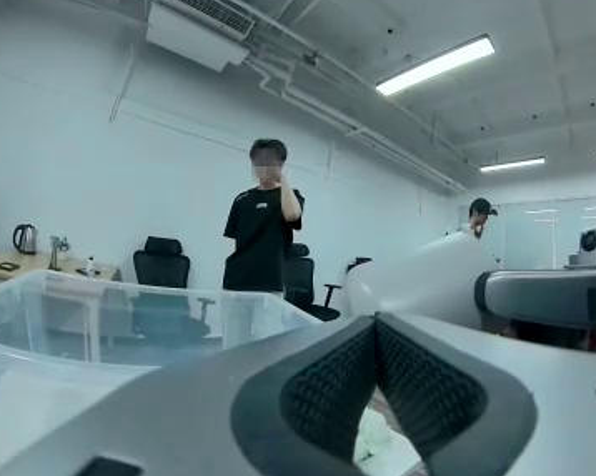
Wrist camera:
Operator: Given the bystander at [265, 223] and the spot at [207, 54], return the one closer to the camera.
Robot: The bystander at [265, 223]
